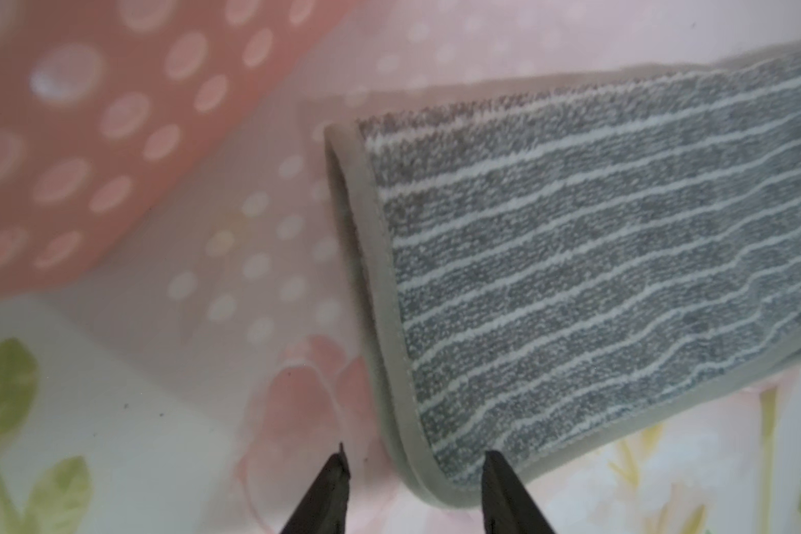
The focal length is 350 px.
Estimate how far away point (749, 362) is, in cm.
15.4
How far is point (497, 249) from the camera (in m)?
0.118
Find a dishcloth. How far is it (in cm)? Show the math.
Position in the image: (604, 248)
Edges: (616, 83), (670, 414)
Apparent span = sqrt((670 - 616)^2 + (414 - 83)^2) = 335 px
Real span: about 12.6 cm
Depth = focal length * real span / apparent span = 350 * 12.6 / 335 = 13.2 cm
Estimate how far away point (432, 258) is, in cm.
11.2
